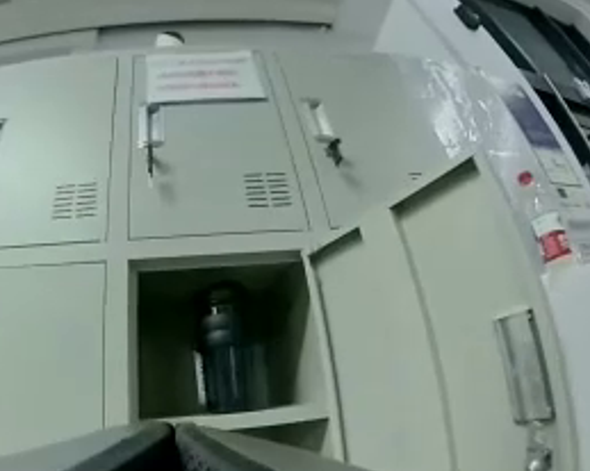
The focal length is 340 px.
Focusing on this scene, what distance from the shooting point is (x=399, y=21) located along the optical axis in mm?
1965

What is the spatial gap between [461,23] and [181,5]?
74.74 inches

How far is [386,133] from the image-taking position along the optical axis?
2.235ft

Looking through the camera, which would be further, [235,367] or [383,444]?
[235,367]

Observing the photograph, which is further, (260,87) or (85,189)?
(260,87)

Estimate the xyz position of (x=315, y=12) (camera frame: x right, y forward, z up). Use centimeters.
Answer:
(15.5, 156.9, 106.6)

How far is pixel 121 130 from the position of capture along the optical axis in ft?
1.696

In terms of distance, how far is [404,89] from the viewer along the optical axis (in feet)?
2.533

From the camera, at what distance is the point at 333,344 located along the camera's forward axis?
454mm

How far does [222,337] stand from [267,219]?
0.188 m

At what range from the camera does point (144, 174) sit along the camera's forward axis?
0.491 meters

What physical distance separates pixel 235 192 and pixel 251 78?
0.277 metres

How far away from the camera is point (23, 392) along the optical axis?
30.4cm

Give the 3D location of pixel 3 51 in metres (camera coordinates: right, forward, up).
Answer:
(-1.214, 1.057, 0.875)

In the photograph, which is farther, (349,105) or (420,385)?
(349,105)

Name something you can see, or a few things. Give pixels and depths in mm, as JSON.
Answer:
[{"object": "bottle", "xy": [222, 349], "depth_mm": 481}]

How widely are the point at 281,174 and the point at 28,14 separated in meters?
1.566

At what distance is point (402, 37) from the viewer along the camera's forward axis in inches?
73.50
